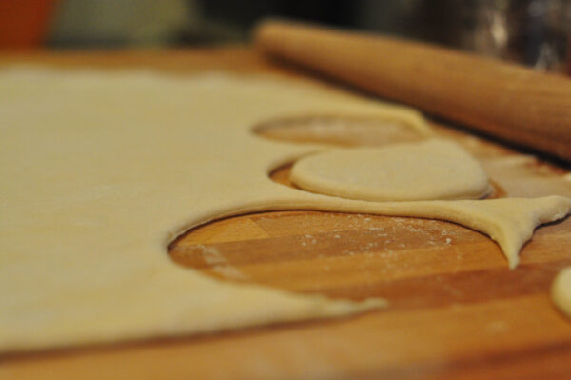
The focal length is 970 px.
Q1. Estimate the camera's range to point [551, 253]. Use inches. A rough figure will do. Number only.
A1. 16

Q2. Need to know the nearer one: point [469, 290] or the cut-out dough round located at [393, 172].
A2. point [469, 290]

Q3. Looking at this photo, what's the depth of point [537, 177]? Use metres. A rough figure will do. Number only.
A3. 0.50

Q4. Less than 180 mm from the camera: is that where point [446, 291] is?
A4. No.

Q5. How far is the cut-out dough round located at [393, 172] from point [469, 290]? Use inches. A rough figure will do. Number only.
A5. 4

